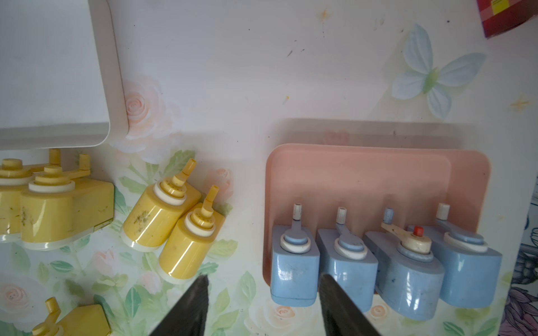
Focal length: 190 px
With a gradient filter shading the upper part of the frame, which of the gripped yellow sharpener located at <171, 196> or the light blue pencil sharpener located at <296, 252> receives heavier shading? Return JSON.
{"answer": "the gripped yellow sharpener"}
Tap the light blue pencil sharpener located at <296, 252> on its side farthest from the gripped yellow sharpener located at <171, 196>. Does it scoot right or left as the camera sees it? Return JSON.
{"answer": "left"}
